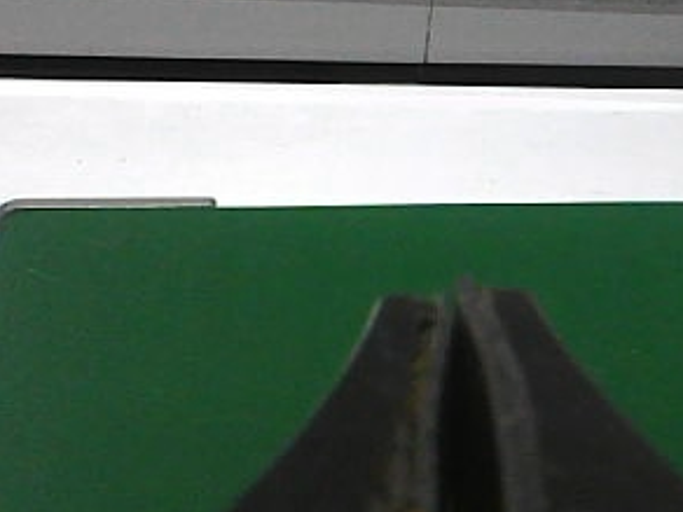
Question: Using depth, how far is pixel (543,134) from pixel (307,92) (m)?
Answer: 0.128 m

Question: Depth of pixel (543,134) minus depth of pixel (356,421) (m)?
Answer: 0.499 m

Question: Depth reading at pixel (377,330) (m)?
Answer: 0.112 m

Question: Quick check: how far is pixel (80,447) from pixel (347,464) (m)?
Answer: 0.286 m

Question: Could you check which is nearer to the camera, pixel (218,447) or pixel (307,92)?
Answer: Pixel (218,447)

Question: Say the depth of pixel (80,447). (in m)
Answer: 0.358 m

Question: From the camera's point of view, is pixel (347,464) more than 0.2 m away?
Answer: No

